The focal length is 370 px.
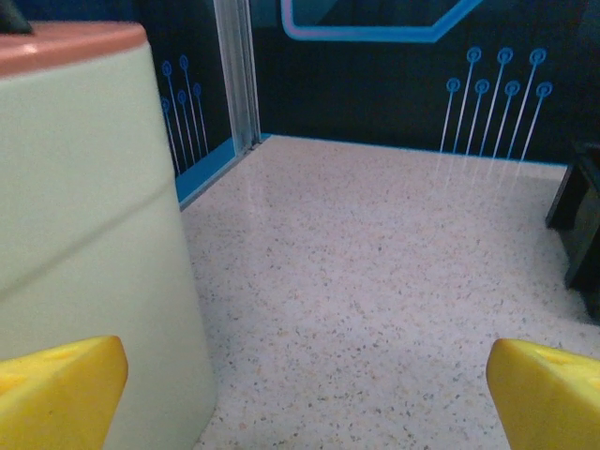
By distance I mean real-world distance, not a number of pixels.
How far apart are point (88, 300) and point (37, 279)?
0.067ft

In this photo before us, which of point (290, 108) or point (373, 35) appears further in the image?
point (290, 108)

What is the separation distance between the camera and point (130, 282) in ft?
0.441

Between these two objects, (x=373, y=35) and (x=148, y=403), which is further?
(x=373, y=35)

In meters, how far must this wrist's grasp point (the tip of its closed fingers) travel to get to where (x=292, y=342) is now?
0.171

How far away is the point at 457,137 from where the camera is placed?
0.530 m

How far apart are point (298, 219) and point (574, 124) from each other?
1.281ft

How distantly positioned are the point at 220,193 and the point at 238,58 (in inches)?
9.62

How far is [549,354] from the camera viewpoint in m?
0.079

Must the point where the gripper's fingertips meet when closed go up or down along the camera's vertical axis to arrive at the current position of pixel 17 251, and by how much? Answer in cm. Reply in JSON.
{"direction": "up", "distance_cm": 2.7}

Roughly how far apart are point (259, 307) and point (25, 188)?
0.210 metres

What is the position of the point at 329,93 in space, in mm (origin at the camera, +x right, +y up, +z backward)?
(45, 202, -560)

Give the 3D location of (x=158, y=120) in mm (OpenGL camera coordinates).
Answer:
(-52, 38, -133)

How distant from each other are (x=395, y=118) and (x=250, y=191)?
0.256 m

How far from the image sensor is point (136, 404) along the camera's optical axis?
0.151m

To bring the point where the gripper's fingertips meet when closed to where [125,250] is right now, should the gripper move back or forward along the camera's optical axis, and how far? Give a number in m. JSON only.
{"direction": "forward", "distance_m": 0.036}

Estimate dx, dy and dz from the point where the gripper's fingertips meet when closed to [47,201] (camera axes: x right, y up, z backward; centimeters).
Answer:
(-7.0, 4.1, -0.6)

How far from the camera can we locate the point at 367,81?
531 mm

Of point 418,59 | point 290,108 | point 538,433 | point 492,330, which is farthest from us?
point 290,108

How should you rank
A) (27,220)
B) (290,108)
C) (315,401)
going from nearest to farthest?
(27,220), (315,401), (290,108)

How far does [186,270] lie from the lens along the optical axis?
17.0 centimetres

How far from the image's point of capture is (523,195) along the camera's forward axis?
0.415 meters

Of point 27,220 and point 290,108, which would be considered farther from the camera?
point 290,108

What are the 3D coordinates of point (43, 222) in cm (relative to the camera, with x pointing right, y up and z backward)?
(-7.0, 0.0, -9.9)

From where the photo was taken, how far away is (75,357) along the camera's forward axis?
7.7 cm

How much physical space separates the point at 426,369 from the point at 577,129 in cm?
43.0

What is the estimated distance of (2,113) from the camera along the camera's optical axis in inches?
3.32
